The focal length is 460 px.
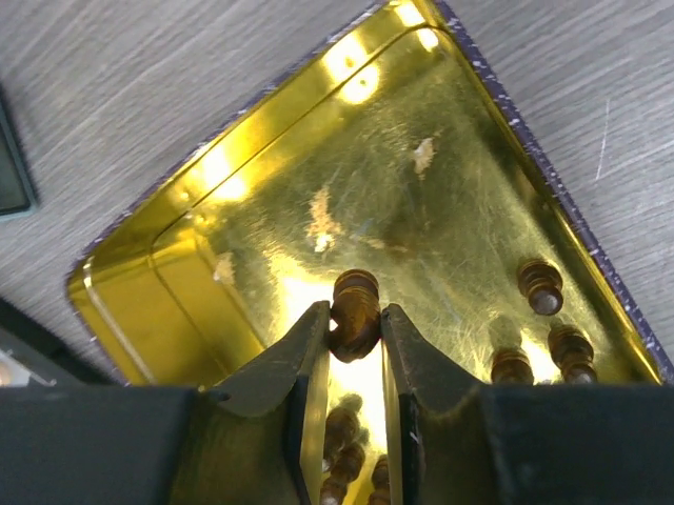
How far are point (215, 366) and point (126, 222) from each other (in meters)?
0.08

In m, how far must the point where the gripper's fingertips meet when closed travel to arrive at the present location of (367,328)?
0.02

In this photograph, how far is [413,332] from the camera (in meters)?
0.11

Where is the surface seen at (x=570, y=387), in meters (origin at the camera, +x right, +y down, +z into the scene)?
(0.018, 0.010, 0.033)

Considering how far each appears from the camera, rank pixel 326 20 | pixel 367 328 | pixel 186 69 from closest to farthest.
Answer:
pixel 367 328, pixel 326 20, pixel 186 69

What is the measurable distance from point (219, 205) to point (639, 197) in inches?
6.66

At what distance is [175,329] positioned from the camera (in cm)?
20.5

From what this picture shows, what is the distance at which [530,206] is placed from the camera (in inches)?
6.55

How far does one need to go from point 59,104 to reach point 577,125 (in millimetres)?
233

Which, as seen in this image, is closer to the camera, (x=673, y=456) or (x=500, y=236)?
(x=673, y=456)

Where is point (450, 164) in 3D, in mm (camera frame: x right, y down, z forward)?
(43, -34, 172)

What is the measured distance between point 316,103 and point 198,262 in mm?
93

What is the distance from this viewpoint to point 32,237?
10.10 inches

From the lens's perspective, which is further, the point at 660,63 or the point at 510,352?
the point at 510,352

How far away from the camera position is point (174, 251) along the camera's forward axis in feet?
0.71

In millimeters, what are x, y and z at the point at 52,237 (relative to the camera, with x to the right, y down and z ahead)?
(-152, -8, 252)

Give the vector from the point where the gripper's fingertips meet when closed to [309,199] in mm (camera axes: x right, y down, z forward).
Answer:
(-17, -42, 45)

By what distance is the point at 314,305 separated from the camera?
13.8 cm

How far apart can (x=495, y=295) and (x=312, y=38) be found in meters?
0.12

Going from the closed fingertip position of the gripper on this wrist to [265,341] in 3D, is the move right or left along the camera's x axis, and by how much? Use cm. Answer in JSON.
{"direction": "left", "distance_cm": 3.9}

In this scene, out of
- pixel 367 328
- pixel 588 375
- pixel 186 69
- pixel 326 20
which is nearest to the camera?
pixel 367 328

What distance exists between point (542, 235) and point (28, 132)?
0.823 feet

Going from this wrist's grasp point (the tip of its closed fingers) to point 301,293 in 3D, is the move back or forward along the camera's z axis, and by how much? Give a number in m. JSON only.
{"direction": "forward", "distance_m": 0.057}

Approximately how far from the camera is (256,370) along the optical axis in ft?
0.29

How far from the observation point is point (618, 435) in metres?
0.03

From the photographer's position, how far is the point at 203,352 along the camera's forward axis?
21.0cm

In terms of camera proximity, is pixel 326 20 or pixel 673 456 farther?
pixel 326 20
